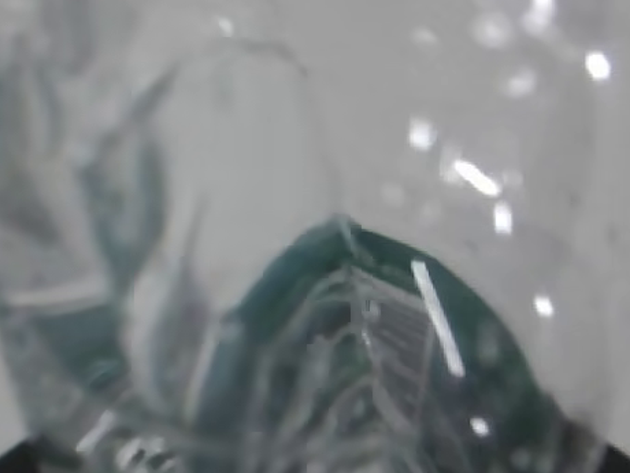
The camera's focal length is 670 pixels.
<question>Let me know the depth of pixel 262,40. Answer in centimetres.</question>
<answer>I'd estimate 27.7 cm.</answer>
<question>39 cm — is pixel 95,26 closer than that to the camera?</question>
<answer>Yes</answer>
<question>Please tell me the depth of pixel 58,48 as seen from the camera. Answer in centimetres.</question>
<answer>Somewhere near 26.0 cm.</answer>
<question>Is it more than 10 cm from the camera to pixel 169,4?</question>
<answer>Yes</answer>
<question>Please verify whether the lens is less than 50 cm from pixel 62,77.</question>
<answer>Yes</answer>
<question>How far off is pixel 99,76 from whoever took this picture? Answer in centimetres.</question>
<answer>26.3 cm.</answer>
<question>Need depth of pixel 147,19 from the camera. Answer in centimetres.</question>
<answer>Looks like 27.1 cm.</answer>
